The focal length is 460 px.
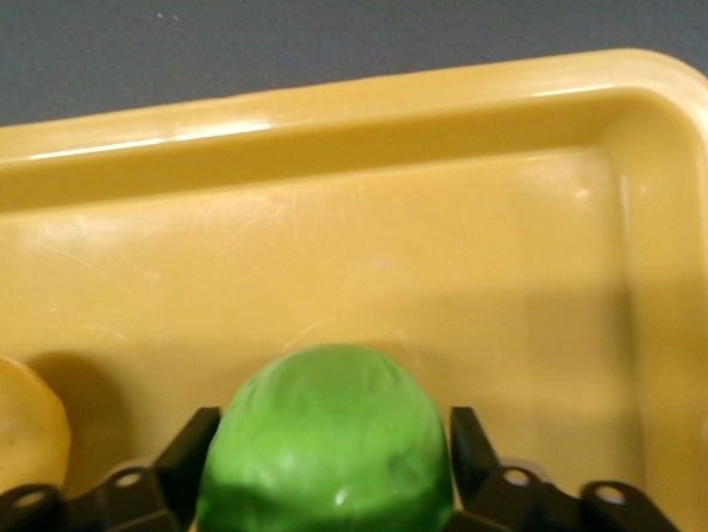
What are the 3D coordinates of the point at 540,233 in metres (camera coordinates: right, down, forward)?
(0.070, -0.012, 0.171)

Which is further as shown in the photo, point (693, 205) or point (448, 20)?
point (448, 20)

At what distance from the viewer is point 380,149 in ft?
0.54

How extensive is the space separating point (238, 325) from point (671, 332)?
0.512ft

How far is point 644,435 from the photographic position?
6.65 inches

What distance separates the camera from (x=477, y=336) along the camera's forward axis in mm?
174

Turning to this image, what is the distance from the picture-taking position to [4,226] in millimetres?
183

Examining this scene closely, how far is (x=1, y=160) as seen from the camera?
0.16m

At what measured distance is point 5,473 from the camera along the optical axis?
137 millimetres

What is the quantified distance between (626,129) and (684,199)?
30mm

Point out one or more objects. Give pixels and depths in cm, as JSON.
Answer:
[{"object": "small round bright green apple", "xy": [327, 450], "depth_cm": 11.3}]

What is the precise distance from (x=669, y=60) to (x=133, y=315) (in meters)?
0.21

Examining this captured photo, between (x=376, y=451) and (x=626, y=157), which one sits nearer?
(x=376, y=451)

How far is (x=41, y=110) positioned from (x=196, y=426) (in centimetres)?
14.1

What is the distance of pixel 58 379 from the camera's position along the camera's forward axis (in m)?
0.18

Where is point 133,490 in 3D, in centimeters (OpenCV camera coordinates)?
(-5.2, 5.3, 10.7)

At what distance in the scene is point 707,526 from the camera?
151 mm

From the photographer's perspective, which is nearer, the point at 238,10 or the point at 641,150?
the point at 641,150
